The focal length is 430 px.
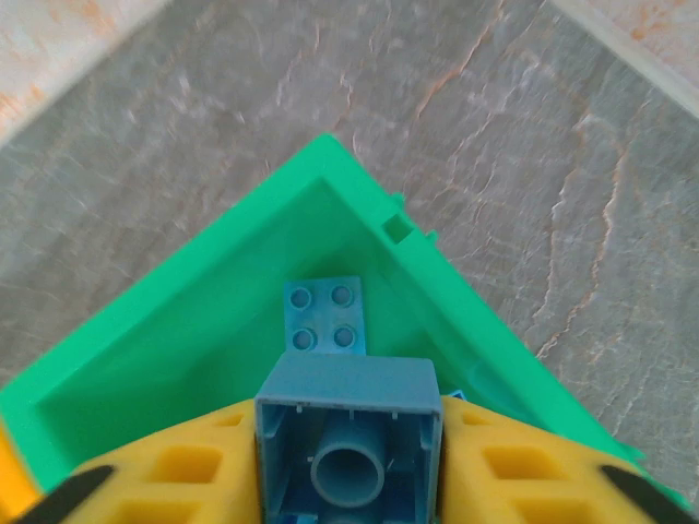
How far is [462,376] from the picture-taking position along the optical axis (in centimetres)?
16.2

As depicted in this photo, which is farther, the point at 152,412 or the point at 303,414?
the point at 152,412

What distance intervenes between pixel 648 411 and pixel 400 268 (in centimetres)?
13.6

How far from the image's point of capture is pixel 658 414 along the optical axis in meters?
0.173

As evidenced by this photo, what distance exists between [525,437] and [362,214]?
2.65 inches

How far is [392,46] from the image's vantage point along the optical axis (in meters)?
0.213

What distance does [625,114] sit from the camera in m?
0.197

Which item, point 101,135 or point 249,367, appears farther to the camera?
point 101,135

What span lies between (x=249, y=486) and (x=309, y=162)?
8.2cm

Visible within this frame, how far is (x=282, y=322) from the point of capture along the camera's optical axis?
0.187m

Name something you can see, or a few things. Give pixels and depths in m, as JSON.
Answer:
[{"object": "blue brick", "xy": [347, 437], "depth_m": 0.074}]

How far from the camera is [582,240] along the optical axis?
188mm

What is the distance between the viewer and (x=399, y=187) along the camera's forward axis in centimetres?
19.9

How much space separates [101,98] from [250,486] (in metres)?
0.227

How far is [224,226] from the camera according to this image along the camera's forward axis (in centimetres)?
12.0

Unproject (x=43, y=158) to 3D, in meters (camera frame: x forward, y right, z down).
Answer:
(0.219, -0.161, -0.052)

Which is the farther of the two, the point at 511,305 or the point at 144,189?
the point at 144,189

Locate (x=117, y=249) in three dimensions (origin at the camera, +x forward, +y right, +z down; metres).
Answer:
(0.206, -0.115, -0.004)
